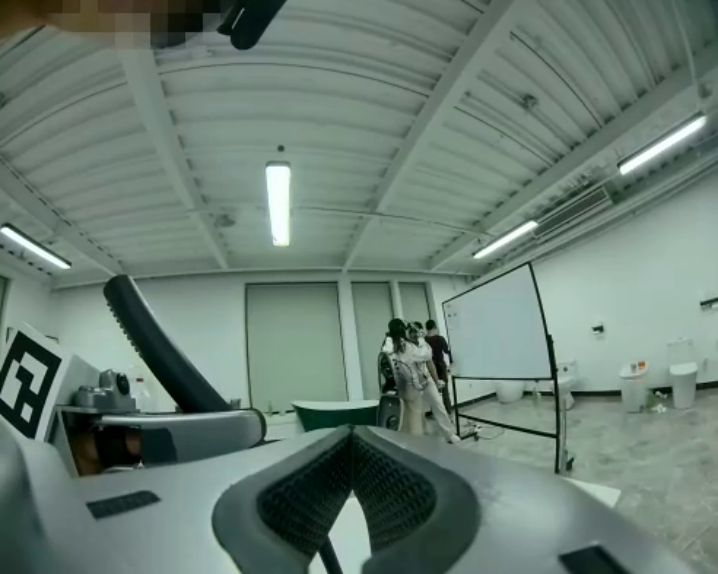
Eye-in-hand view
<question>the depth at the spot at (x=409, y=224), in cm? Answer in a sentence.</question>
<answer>The camera sees the spot at (x=409, y=224) at a depth of 405 cm.</answer>
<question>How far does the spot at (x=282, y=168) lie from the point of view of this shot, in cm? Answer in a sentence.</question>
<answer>Relative to the camera, the spot at (x=282, y=168) sits at a depth of 224 cm.</answer>
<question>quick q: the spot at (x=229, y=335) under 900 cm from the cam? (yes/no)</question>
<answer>Yes.</answer>
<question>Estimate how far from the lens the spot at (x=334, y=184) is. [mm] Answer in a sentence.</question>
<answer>The estimated depth of the spot at (x=334, y=184) from the camera is 3142 mm.</answer>
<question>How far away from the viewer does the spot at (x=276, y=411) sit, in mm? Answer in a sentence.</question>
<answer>The spot at (x=276, y=411) is at a depth of 3866 mm.</answer>
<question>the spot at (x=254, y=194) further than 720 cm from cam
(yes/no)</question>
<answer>No.</answer>
